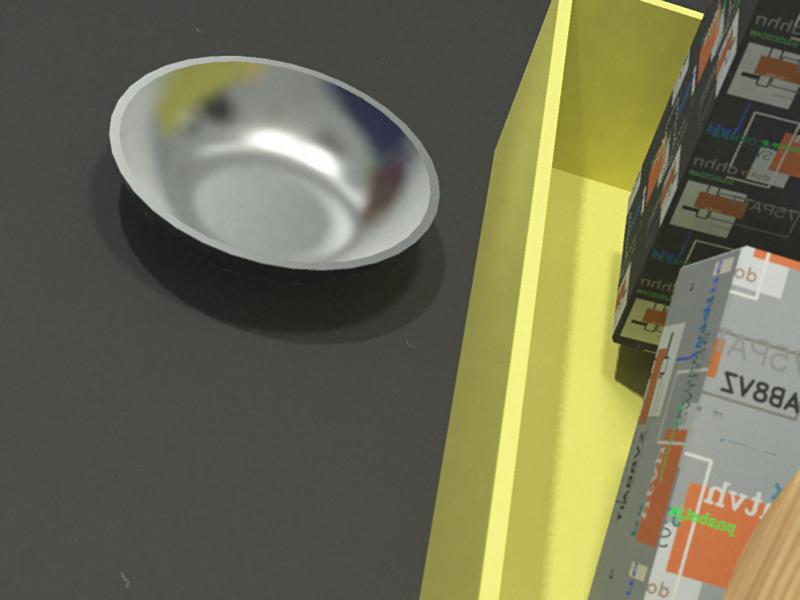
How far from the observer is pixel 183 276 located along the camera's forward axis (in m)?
0.537

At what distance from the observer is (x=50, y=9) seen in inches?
24.45

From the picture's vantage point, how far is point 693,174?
48.5 cm

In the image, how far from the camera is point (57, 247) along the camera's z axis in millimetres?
532

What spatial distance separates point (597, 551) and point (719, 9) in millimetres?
153

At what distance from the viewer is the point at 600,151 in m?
0.619

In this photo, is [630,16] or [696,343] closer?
[696,343]

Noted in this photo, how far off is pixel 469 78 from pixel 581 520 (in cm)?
21.4

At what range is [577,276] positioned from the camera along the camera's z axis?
1.915 feet

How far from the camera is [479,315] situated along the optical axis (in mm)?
525

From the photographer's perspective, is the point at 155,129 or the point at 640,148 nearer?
the point at 155,129

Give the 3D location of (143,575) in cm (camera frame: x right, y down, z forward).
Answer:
(-6.4, 6.9, 45.0)

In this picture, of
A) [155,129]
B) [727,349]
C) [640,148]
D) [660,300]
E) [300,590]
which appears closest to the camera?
[727,349]

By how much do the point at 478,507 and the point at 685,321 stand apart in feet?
0.260

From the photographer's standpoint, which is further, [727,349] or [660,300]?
[660,300]

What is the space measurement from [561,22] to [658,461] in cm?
17.3

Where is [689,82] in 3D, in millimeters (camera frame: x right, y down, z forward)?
(83, -62, 515)

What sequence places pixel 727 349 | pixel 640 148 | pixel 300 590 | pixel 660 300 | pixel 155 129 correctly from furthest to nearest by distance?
pixel 640 148, pixel 155 129, pixel 660 300, pixel 300 590, pixel 727 349

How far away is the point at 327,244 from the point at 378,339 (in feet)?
0.128

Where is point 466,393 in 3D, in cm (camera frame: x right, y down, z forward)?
(1.8, 2.6, 50.0)

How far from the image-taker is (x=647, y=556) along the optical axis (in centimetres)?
42.0

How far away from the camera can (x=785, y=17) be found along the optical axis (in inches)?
17.37

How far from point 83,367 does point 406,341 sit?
3.94 inches
